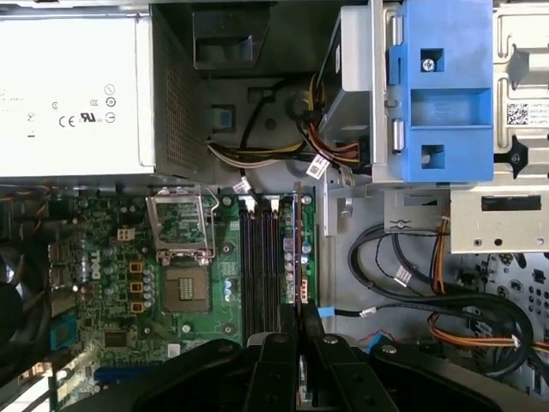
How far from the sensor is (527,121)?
16.2cm

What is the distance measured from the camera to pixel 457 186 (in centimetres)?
16.3

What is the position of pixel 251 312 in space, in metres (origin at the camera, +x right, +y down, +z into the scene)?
(-0.021, 0.092, 0.307)

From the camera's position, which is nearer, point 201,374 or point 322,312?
point 201,374

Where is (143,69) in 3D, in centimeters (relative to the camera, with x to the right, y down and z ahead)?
(-6.4, -6.9, 16.4)

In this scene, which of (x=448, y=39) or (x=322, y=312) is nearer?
(x=448, y=39)

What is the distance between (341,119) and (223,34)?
0.306ft

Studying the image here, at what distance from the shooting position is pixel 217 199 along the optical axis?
0.28 metres

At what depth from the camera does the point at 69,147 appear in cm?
16.5

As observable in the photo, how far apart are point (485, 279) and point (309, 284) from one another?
156 mm

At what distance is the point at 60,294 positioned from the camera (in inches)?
12.04

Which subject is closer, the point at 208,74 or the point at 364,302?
the point at 208,74

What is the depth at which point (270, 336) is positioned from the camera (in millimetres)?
120

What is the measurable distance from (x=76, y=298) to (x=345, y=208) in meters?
0.26

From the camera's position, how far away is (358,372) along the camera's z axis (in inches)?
3.61

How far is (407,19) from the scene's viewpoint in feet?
0.50

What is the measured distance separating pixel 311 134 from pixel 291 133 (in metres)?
0.05

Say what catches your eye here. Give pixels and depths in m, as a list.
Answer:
- motherboard (120, 283): 0.312 m
